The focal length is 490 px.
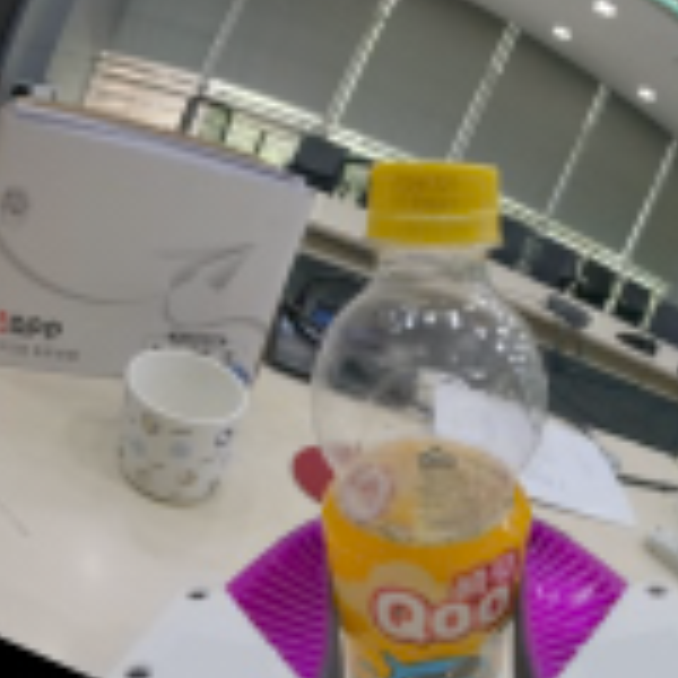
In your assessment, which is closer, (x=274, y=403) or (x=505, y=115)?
(x=274, y=403)

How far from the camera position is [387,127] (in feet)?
15.747

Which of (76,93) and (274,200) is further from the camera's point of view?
(76,93)

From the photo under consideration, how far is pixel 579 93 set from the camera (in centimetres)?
476.3

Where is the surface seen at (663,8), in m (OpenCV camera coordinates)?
(2.179, -2.384, 2.315)

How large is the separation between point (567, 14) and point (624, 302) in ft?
12.349

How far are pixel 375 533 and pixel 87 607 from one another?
0.238 metres

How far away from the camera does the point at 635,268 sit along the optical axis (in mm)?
5717

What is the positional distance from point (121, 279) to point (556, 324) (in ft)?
5.483

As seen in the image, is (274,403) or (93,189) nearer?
(93,189)

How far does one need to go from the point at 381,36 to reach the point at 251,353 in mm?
4991

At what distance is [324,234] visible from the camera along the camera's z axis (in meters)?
1.674

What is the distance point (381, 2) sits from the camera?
421.2 centimetres

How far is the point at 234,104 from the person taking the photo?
14.724ft

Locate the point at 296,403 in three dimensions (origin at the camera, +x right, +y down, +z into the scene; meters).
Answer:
(-0.048, 0.071, 0.541)

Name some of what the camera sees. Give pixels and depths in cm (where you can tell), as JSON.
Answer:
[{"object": "white box", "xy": [144, 234], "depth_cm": 38.5}, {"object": "bottle", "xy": [432, 460]}, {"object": "tabletop", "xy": [76, 545], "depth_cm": 26.6}, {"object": "cup", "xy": [183, 420], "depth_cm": 30.7}]

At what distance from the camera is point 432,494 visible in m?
0.093

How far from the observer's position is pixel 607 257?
561.9cm
